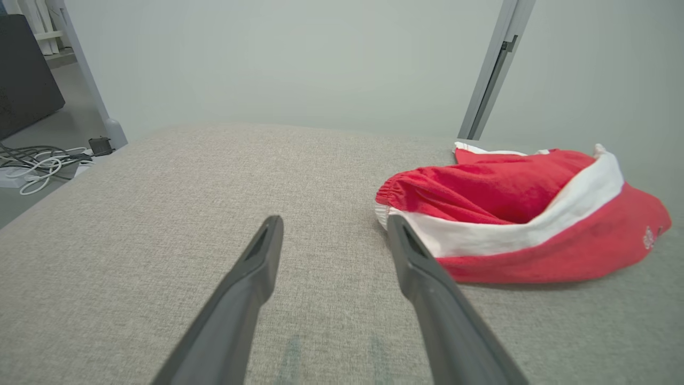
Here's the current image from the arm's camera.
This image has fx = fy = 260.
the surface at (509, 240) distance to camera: 16 cm
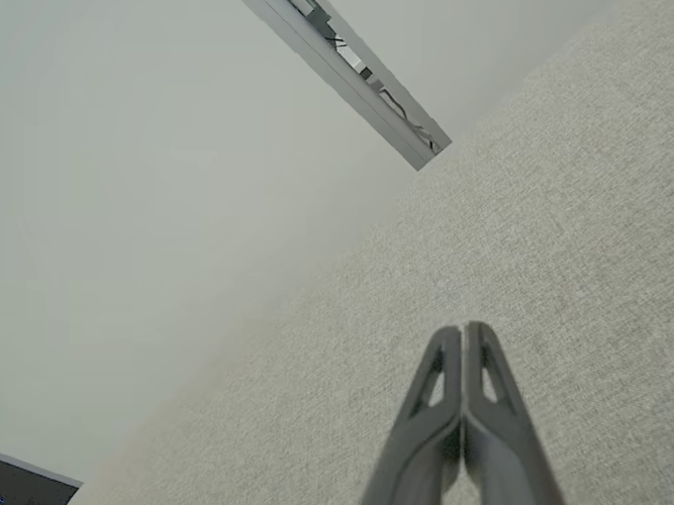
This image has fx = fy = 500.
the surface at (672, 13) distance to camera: 25 cm
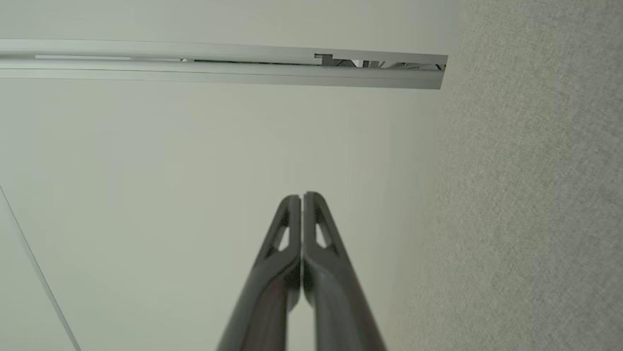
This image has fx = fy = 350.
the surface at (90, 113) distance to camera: 61 cm
